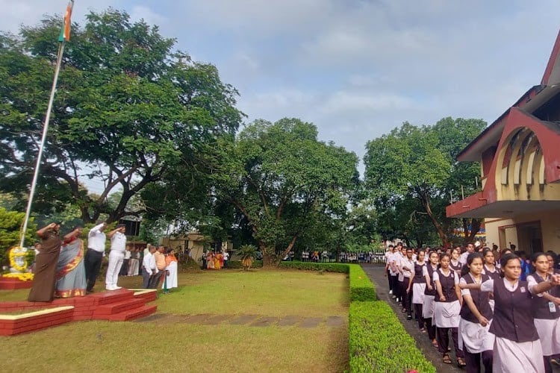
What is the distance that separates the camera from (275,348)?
5.38 m

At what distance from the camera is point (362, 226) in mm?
26281

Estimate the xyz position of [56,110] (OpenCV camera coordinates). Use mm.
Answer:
(-8362, -2862, 13156)

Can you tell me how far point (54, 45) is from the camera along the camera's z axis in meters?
13.6

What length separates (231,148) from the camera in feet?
58.6

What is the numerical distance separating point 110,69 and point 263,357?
13.7 metres

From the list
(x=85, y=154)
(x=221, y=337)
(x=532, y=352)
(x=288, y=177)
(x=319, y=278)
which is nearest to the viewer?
(x=532, y=352)

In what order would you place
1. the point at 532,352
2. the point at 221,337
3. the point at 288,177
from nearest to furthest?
the point at 532,352 < the point at 221,337 < the point at 288,177

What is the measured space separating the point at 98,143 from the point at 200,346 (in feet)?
38.2

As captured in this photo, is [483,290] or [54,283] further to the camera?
[54,283]

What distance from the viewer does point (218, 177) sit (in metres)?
16.8

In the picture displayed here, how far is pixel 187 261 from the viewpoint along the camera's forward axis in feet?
70.8

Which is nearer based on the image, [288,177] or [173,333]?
[173,333]

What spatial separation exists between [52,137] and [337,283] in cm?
1279

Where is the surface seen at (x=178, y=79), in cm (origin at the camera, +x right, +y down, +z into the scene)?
(-463, -487, 1598)

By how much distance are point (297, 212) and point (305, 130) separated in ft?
20.3

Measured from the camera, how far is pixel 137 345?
5.41 metres

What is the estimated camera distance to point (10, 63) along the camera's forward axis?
41.1ft

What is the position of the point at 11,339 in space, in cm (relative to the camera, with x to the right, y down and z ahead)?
(-421, 239, 552)

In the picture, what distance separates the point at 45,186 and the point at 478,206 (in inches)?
670

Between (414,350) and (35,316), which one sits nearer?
(414,350)

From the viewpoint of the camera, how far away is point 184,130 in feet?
47.1

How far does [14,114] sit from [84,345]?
9.98 m
